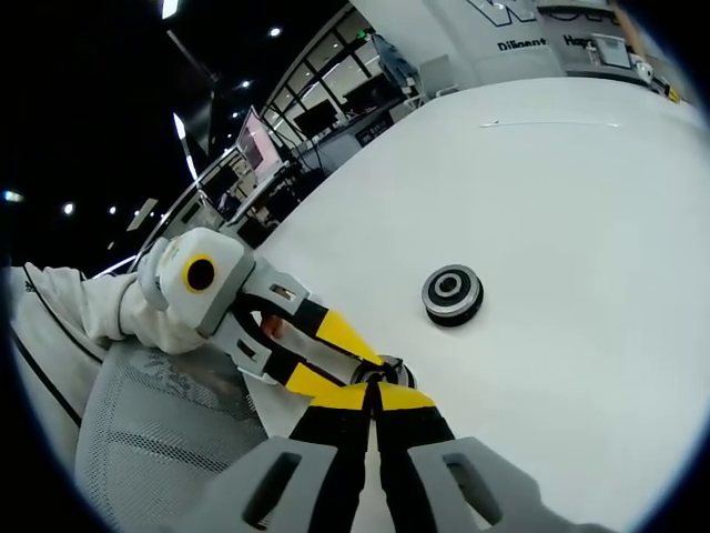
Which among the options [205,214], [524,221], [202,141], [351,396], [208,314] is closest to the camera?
[351,396]

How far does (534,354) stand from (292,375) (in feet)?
0.486

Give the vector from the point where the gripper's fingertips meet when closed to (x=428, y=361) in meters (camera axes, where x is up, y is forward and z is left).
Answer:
(0.003, 0.020, -0.037)

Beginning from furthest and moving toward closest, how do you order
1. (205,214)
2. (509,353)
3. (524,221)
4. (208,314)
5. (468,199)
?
(205,214) > (468,199) > (524,221) > (208,314) > (509,353)

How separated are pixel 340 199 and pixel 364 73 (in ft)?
11.952

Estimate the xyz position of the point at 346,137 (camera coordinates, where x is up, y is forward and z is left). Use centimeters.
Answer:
(124.2, 189.8, 18.1)

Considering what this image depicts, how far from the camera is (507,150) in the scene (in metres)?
0.254

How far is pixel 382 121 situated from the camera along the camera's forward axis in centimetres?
194.8

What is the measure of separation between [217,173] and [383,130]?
8.659ft

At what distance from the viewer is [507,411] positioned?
0.095m

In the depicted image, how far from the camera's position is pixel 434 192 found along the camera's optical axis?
0.280m

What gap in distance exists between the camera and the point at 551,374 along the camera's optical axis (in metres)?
0.091

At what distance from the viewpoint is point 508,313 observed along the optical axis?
13.3cm

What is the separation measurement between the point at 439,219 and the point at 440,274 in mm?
98

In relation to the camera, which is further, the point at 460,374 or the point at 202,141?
the point at 202,141

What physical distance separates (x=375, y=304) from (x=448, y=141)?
355 mm

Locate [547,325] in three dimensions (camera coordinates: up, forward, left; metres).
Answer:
(-0.033, 0.110, -0.111)

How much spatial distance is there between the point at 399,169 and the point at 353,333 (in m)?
0.348

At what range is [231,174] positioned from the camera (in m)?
3.016

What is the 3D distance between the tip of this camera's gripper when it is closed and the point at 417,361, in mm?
39

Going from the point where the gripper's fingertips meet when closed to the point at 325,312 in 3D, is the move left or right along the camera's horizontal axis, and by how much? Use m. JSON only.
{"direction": "left", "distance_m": 0.031}

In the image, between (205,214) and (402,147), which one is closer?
(402,147)

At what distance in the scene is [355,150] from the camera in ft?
6.549

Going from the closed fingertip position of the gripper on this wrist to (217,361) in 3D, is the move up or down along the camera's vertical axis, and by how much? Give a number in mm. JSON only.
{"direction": "down", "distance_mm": 66}

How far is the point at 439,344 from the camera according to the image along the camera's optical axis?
5.85 inches

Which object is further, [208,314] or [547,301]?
[208,314]

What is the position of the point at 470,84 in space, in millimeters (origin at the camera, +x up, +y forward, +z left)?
(1645, 1413, -915)
